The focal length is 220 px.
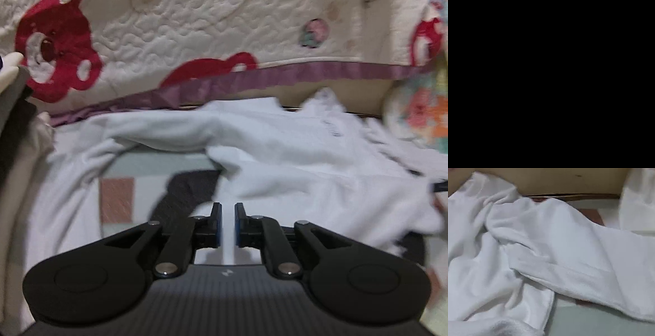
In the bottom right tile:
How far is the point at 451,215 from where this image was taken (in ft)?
1.01

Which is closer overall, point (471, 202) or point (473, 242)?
point (473, 242)

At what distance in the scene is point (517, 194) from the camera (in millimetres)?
396

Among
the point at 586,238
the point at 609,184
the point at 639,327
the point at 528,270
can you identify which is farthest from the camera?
the point at 609,184

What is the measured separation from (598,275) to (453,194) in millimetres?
299

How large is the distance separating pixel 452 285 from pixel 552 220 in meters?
0.16

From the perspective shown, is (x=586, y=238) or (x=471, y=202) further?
(x=471, y=202)

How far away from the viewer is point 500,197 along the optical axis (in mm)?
377

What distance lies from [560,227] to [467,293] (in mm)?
146

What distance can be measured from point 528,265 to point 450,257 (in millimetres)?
106

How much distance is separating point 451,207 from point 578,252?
0.21m

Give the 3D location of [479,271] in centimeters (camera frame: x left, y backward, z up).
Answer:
(8.6, -25.9, -2.1)

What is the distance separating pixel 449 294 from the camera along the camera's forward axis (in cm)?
23.3

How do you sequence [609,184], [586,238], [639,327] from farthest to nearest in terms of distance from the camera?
[609,184] > [586,238] > [639,327]

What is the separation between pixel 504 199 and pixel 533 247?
0.475 ft

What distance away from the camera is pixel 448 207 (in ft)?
1.10

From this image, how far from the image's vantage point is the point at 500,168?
0.37m

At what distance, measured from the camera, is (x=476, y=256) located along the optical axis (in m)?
0.28

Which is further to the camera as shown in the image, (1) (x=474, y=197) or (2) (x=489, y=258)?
(1) (x=474, y=197)

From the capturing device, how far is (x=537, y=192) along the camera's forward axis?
0.42 metres

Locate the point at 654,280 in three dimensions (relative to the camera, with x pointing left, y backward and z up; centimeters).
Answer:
(-12.9, -26.0, -3.0)

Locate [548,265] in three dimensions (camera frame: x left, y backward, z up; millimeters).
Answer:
(3, -248, -15)

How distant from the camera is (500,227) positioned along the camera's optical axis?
30.7 centimetres
